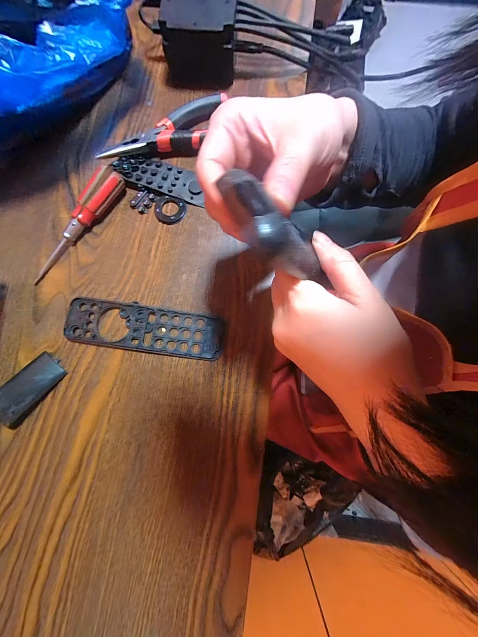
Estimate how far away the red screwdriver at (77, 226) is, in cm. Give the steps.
Edges: (123, 178), (34, 284)
True span across the view: about 14.1 cm
Apparent span = sqrt((123 - 34)^2 + (284 - 178)^2) = 138 px
Focal length: about 230 px
Distance = focal length * true span / apparent span = 230 * 14.1 / 138 = 23.5 cm
